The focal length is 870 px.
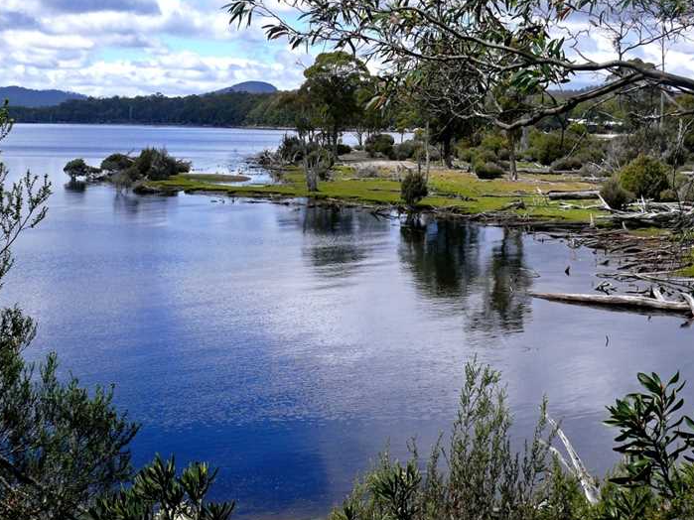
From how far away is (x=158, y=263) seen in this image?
32801 mm

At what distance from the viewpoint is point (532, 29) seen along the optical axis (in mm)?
8074

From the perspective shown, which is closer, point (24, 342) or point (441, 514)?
point (441, 514)

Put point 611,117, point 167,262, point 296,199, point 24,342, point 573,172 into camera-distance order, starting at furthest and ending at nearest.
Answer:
point 573,172 > point 296,199 > point 167,262 > point 24,342 > point 611,117

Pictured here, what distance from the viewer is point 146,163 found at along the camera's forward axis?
70.9 m

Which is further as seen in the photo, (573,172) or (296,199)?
(573,172)

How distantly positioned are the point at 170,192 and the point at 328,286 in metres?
38.4

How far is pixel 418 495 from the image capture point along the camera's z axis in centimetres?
778

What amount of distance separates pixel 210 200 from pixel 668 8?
50022mm

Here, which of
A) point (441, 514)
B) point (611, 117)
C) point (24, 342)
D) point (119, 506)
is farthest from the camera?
point (24, 342)

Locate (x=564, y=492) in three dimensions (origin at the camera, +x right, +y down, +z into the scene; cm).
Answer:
(197, 210, 780)

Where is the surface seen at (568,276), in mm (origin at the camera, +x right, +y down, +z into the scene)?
(7392, 547, 28797)

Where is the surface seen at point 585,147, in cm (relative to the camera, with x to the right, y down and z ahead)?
(2007, -949, 7259)

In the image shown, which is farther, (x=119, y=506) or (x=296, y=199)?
(x=296, y=199)

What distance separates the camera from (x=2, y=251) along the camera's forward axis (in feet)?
32.0

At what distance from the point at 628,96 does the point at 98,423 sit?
625 centimetres

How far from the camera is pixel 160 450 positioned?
46.9 ft

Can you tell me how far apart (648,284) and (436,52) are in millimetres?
20403

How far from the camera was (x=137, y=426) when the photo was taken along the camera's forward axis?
9.91 meters

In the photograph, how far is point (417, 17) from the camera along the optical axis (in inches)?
320

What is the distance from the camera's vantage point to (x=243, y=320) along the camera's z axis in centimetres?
2340

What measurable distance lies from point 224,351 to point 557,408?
7882 millimetres

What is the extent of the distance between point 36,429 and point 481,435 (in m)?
4.60
